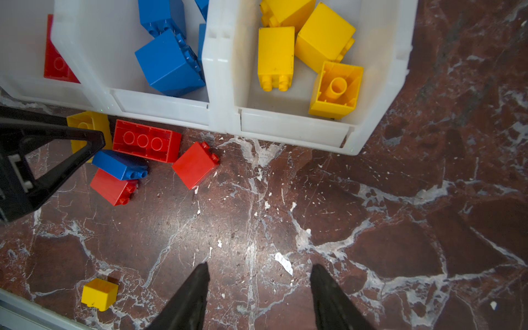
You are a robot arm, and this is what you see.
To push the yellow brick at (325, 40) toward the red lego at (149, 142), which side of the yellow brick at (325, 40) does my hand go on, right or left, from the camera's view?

right

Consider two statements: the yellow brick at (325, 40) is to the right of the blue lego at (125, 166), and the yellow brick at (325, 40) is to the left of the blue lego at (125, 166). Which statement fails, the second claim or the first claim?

the second claim

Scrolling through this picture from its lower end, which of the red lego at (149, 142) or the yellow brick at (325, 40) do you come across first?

the red lego

